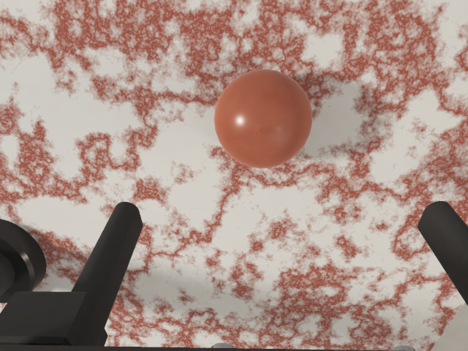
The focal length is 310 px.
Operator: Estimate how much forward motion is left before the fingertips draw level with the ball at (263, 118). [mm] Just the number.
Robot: 79
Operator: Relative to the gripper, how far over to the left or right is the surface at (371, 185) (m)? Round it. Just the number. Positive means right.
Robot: +0.09
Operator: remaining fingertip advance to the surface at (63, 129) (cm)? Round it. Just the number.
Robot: 15
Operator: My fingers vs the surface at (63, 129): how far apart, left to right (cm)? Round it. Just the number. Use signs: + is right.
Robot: -17
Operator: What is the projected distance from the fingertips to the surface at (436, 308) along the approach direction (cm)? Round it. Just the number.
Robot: 8
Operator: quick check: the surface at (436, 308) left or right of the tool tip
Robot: right
